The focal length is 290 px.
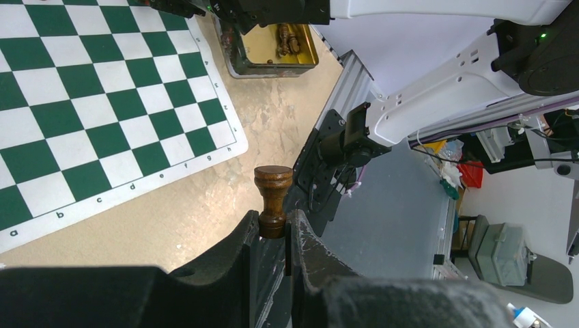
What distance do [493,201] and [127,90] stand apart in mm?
2879

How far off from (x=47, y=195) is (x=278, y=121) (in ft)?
1.124

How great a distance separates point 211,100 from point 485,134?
3.988 feet

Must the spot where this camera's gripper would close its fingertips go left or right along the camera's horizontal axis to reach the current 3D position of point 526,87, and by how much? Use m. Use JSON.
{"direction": "right", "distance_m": 0.235}

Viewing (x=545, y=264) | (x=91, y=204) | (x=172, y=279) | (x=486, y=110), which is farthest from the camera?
(x=545, y=264)

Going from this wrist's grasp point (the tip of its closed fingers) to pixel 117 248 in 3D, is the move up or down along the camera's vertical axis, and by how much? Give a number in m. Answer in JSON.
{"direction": "down", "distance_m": 0.069}

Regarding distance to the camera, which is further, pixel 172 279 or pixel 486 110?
pixel 486 110

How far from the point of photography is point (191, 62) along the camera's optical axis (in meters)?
0.438

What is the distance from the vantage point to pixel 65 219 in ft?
1.015

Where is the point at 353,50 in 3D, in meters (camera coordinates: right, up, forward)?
(0.146, 0.286, 0.718)

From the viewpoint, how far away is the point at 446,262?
770mm

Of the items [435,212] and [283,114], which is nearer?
[283,114]

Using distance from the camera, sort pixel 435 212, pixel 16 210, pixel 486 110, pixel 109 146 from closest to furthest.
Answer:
pixel 16 210 → pixel 109 146 → pixel 486 110 → pixel 435 212

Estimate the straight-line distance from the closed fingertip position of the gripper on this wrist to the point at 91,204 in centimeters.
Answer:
28.3

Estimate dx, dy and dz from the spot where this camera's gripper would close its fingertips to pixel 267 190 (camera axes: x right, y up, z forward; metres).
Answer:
(-0.004, 0.015, -0.019)

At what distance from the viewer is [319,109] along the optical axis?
2.005 feet

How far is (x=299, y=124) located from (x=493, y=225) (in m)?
2.159

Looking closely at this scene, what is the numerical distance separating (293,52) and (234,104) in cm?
19.0

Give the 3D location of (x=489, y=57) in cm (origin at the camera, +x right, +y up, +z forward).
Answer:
(20.0, 11.3, 29.8)

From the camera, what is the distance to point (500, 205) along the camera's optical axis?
2421 millimetres

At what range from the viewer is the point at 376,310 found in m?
0.031

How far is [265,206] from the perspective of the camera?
0.442 ft

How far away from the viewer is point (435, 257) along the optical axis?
2.578ft

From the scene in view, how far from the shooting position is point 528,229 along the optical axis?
2.137 metres

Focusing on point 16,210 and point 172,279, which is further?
point 16,210

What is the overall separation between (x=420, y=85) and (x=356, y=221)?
0.320 metres

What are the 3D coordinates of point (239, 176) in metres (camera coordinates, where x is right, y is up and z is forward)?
(-0.085, -0.015, 0.458)
